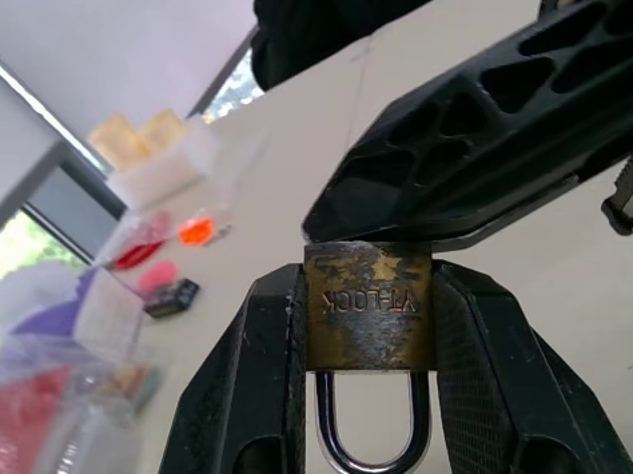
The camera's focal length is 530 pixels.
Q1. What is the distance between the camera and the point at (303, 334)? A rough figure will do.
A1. 9 cm

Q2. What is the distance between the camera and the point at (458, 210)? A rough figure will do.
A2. 9 cm

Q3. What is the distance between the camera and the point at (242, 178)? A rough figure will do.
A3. 56 cm

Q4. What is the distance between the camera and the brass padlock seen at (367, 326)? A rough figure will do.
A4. 9 cm

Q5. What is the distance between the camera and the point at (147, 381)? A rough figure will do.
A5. 37 cm

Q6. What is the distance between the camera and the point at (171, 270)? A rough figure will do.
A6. 47 cm

